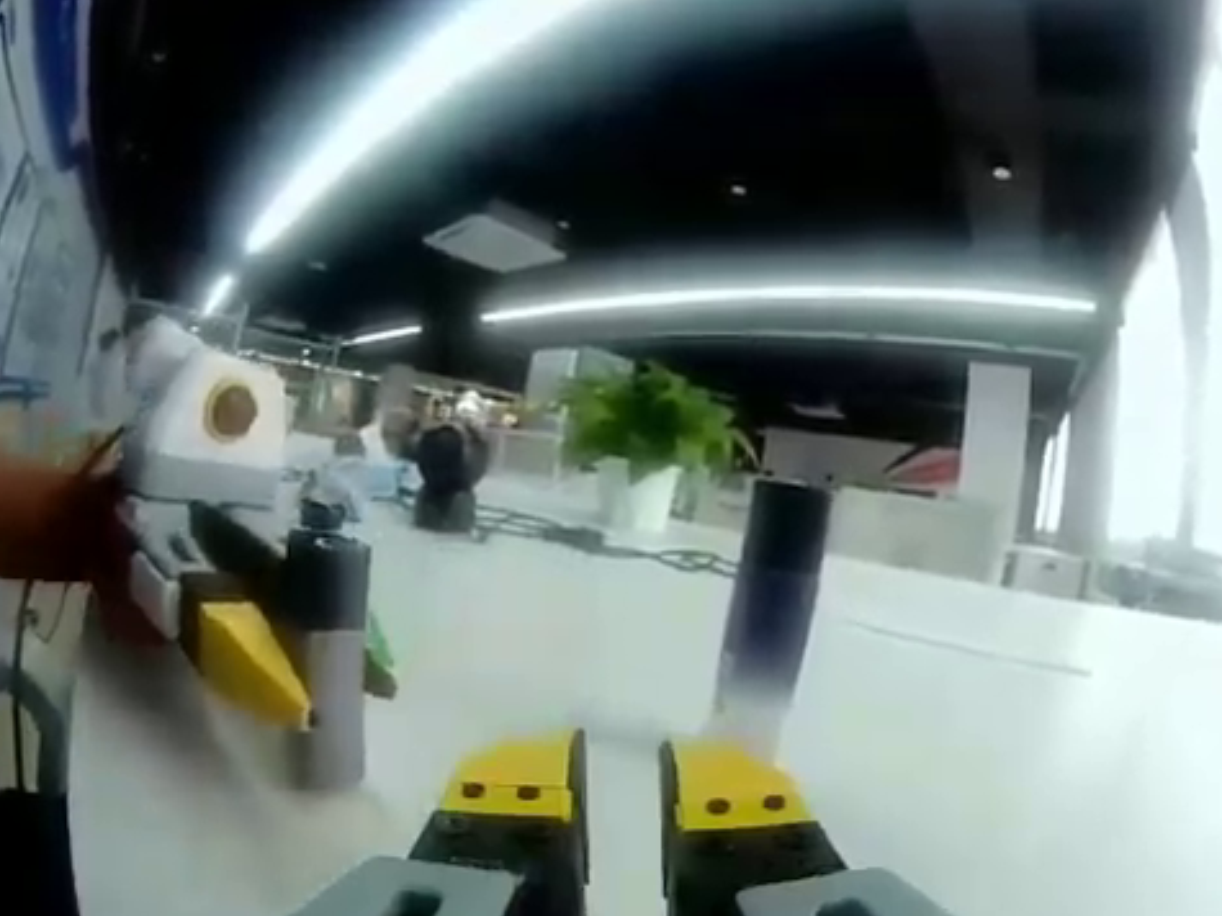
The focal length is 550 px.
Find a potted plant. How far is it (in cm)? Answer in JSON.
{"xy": [647, 425], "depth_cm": 96.7}
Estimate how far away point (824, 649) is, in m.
0.409
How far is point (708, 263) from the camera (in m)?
3.883
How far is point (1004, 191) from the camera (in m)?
2.164
